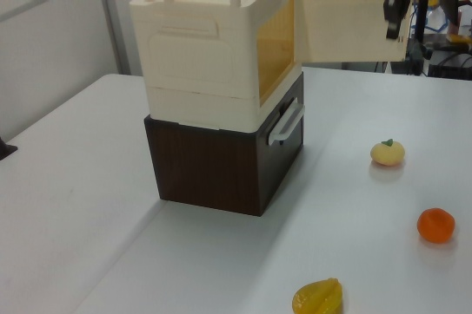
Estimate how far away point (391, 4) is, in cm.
99.0
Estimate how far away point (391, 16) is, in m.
1.036
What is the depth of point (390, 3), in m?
0.990
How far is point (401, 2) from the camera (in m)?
1.018
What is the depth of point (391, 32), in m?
1.073
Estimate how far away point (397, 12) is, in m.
1.013
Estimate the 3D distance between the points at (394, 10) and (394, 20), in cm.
3.6
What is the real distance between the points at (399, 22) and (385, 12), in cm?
4.9
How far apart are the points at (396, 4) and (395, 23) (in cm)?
7.1
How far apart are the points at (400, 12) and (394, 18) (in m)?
0.018
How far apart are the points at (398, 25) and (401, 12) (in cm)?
3.1
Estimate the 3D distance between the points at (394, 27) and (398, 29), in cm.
1.4
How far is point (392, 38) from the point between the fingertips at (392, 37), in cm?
0.7
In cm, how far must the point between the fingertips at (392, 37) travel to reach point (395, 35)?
1.2
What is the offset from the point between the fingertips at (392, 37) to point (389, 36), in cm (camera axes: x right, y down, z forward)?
-0.8, 0.2, -1.1
